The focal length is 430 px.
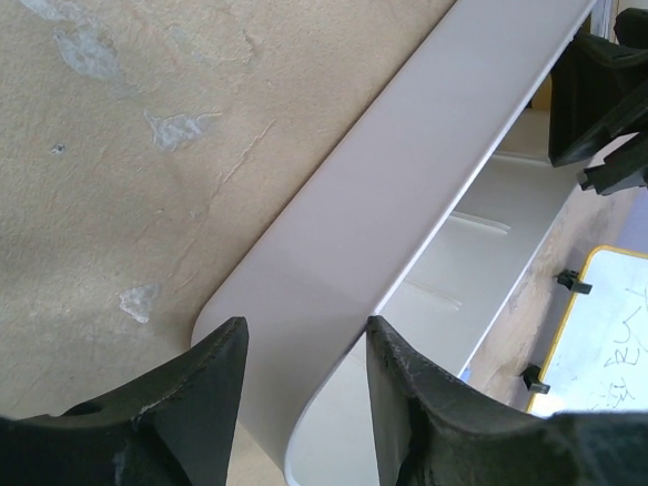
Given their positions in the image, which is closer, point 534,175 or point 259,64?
point 259,64

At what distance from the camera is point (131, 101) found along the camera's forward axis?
0.150 meters

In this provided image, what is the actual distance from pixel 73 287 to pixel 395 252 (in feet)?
0.386

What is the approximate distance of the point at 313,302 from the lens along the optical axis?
161 millimetres

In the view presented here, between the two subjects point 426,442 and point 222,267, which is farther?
point 222,267

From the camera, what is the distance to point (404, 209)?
0.167 m

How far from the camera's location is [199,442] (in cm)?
8.7

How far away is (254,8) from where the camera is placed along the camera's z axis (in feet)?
0.558

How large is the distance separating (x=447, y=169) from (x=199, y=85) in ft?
0.331

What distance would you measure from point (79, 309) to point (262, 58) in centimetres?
12.2

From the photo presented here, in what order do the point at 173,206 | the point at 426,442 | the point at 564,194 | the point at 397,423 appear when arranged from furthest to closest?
the point at 564,194
the point at 173,206
the point at 397,423
the point at 426,442

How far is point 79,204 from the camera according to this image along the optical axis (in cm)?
14.9

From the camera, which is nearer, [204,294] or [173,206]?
[173,206]

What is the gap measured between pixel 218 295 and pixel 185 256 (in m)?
0.022

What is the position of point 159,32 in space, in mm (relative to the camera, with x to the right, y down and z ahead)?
(-57, -72, 150)

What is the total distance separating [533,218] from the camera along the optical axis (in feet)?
0.816

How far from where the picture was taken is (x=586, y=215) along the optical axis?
0.566 m

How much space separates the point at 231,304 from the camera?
0.182 metres

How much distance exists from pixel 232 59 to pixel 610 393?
2.239 ft

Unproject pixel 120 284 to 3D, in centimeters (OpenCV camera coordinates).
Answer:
(-7.9, 1.6, 16.8)

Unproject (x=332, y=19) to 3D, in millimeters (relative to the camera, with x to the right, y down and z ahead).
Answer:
(4, -101, 196)

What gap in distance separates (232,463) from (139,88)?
0.203 metres

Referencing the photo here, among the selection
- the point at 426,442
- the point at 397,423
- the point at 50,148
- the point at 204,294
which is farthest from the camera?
the point at 204,294
